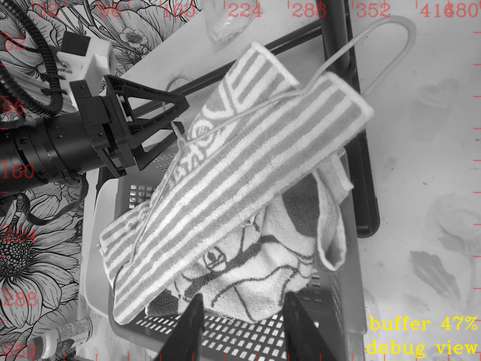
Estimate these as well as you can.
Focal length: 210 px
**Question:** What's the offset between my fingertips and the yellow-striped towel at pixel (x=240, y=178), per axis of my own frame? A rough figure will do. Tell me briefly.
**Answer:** Looks like 4 millimeters to the left, 6 millimeters up and 104 millimeters forward.

